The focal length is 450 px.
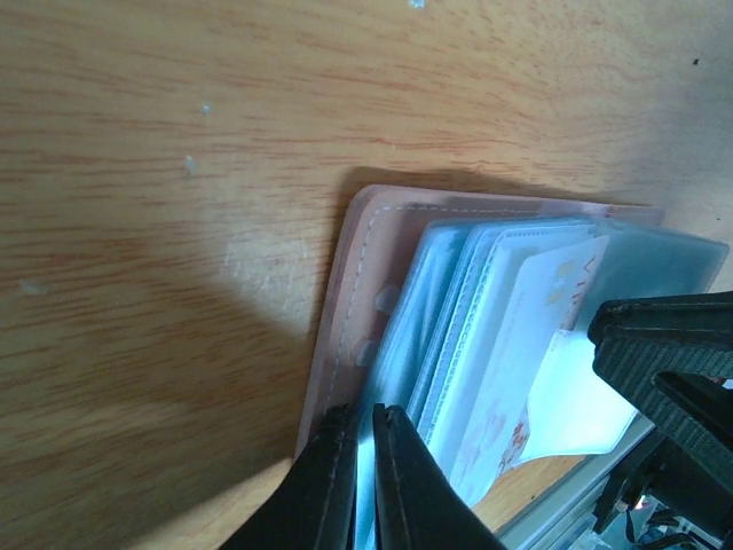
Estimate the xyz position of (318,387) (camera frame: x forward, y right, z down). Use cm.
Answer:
(8.8, -0.9, 2.3)

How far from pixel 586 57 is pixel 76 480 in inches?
5.20

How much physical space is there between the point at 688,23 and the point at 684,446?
12.4 cm

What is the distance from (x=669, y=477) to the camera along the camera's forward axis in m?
0.38

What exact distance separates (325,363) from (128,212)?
0.04m

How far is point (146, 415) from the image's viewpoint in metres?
0.07

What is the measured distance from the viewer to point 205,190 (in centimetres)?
6.1

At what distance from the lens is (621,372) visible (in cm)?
12.9

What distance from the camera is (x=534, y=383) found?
134 mm

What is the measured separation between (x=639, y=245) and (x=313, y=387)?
10.8cm

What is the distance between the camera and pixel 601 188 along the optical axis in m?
0.14

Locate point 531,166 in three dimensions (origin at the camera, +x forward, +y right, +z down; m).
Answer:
(0.109, 0.041, -0.026)

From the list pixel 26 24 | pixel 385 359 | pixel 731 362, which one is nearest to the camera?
pixel 26 24

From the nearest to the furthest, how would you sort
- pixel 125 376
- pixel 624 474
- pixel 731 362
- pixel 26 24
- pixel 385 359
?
pixel 26 24, pixel 125 376, pixel 385 359, pixel 731 362, pixel 624 474

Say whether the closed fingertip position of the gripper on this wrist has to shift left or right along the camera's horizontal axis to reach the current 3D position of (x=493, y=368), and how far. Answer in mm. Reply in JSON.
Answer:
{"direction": "right", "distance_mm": 31}

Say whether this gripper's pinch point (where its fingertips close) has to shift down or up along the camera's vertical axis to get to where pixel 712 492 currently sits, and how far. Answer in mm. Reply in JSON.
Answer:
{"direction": "down", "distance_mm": 142}

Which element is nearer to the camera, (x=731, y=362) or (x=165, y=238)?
(x=165, y=238)

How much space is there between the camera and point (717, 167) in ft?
0.68

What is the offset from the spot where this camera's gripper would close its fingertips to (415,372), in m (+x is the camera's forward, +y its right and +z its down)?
(0.000, 0.011, -0.012)

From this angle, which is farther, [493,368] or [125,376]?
[493,368]

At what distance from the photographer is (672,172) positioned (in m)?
0.17

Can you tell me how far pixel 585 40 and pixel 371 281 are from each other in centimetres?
7.6

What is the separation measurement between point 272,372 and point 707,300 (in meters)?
0.13

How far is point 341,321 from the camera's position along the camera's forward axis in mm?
84

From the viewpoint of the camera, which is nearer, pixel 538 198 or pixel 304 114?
pixel 304 114

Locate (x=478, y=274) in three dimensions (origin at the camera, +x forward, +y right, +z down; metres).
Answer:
(0.089, 0.023, 0.001)

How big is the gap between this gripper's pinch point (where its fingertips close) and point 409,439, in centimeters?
2.1
